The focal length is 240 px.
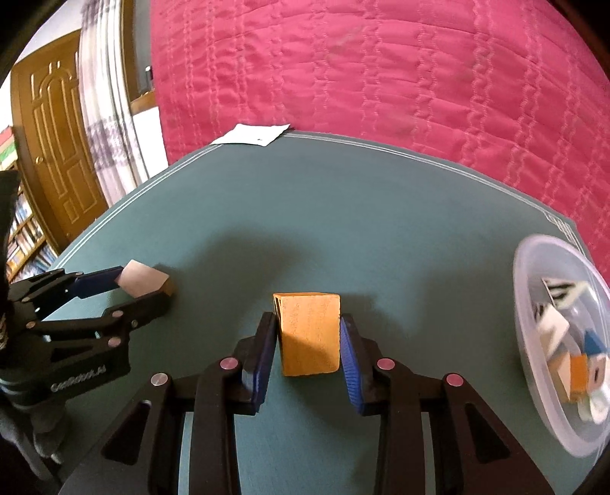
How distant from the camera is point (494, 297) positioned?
0.145m

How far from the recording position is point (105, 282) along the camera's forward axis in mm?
142

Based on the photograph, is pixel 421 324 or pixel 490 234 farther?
pixel 490 234

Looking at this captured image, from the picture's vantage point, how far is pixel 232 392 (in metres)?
0.066

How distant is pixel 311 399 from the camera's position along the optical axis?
0.112 meters

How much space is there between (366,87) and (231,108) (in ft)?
1.086

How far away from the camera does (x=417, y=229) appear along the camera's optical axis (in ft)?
0.677

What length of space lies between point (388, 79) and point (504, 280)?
36.5cm

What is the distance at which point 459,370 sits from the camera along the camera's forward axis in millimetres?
112

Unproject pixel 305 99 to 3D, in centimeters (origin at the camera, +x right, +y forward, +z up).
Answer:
(-0.1, 39.6, 32.0)

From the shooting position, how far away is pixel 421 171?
299 mm

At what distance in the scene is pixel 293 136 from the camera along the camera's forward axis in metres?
0.411

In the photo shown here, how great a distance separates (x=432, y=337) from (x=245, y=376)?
12.0 centimetres

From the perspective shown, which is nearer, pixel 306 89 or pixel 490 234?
pixel 490 234

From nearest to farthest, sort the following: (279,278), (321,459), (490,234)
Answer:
(321,459) < (279,278) < (490,234)

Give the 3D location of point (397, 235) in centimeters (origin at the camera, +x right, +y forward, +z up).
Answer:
(8.4, 20.2, 2.0)

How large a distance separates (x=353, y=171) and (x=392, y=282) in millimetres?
183
